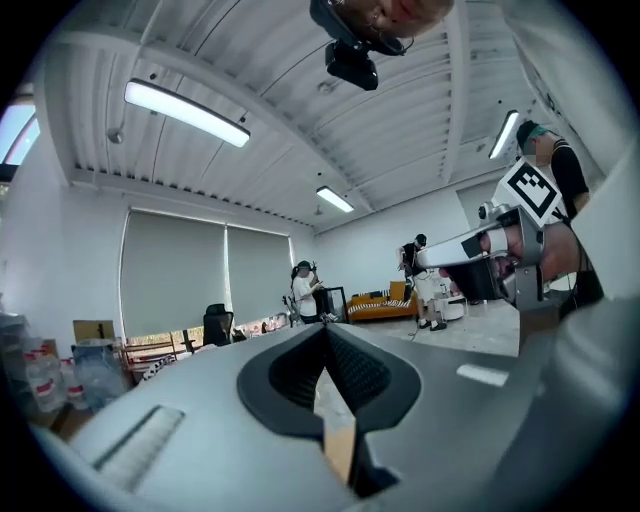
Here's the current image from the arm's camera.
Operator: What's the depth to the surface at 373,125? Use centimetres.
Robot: Roughly 142.1 cm.
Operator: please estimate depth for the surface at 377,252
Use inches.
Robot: 142.1 in from the camera.
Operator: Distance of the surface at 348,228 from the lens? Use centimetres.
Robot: It's roughly 406.0 cm from the lens.
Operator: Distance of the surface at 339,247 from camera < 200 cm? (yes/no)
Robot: No
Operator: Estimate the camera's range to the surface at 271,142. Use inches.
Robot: 58.1 in, roughly.
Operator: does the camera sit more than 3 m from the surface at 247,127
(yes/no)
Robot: No
